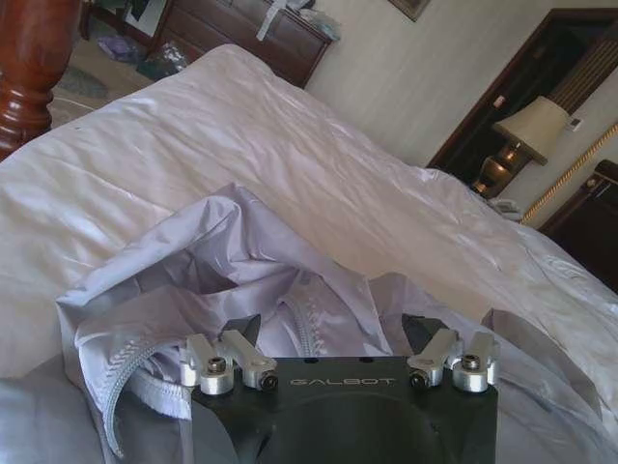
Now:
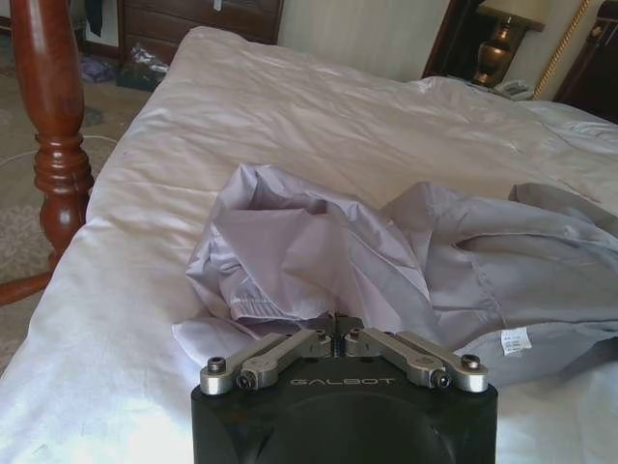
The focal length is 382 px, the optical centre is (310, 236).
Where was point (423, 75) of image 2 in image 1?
[428, 165]
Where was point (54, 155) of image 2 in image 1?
[10, 104]
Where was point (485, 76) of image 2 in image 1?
[483, 187]
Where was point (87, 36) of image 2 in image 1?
[127, 17]
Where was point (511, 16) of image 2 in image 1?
[520, 143]
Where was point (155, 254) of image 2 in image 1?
[32, 260]
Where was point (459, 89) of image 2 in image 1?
[457, 189]
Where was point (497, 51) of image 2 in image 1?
[500, 168]
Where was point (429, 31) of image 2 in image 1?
[444, 129]
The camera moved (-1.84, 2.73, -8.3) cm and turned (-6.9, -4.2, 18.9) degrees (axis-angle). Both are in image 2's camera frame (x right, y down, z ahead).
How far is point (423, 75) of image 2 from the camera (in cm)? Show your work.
In image 1: (428, 165)
Lens distortion: small
Without the rotation = (428, 165) rotated by (6.9, 4.2, -18.9) degrees = (425, 73)
Disparity in x = 425 - 423 = 2 px, too small to triangulate
Depth ≈ 381.2 cm
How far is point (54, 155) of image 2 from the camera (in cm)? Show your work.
In image 1: (10, 104)
Lens distortion: small
Without the rotation = (10, 104) rotated by (6.9, 4.2, -18.9) degrees = (11, 160)
Disparity in x = 11 - 54 = -43 px
Pixels from centre = 11 - 310 = -299 px
Depth = (focal length × move right - pixels from centre × move ahead) / disparity = (382 × (-1.84) - (-299) × (-8.3)) / (-43) = (-702.88 - 2481.7) / (-43) = -3184.58 / (-43) = 74.1 cm
